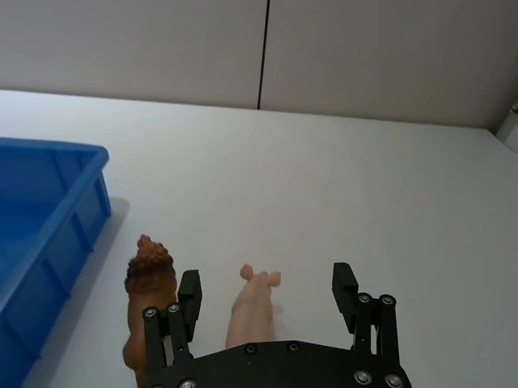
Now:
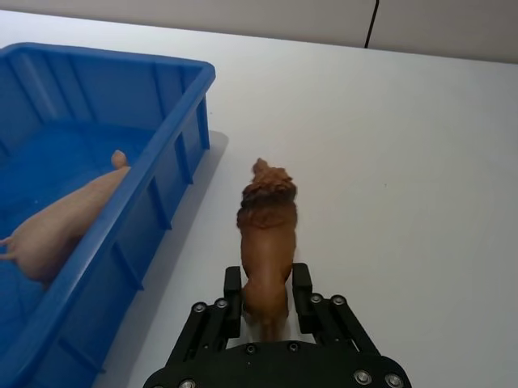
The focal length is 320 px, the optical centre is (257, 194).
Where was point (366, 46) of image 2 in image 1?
[258, 108]
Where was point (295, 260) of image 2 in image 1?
hidden
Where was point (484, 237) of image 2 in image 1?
hidden
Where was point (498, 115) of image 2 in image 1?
[356, 165]
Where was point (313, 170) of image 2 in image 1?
[204, 226]
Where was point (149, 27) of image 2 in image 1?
[57, 94]
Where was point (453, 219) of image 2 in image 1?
[314, 258]
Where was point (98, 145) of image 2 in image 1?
out of view
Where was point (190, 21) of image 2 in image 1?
[98, 88]
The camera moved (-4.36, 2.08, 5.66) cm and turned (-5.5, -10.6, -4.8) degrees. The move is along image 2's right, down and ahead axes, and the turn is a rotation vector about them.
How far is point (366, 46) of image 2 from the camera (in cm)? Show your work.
Match in image 1: (258, 108)
Lens distortion: small
Corrected for the turn = (258, 108) rotated by (5.5, 10.6, 4.8) degrees = (328, 75)
Parallax in x = 328 - 366 = -38 px
Pixels from centre = 328 - 257 = 71 px
Depth = (focal length × move right - pixels from centre × move ahead) / parallax = (320 × (-4.36) - 71 × 5.66) / (-38) = (-1395.2 - 401.86) / (-38) = -1797.06 / (-38) = 47.3 cm
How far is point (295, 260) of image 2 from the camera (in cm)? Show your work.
Match in image 1: hidden, so can't triangulate
Depth by eye ≈ 21.9 cm
